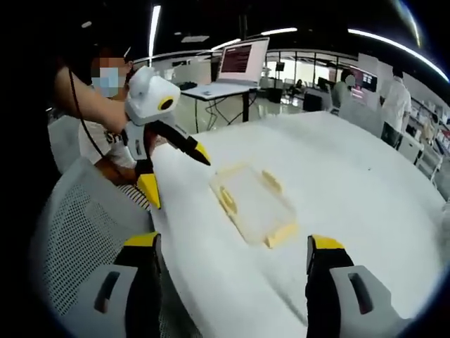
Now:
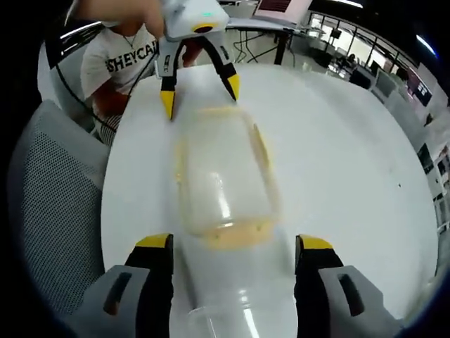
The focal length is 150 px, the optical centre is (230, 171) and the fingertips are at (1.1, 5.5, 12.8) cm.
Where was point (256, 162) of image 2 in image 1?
[269, 192]
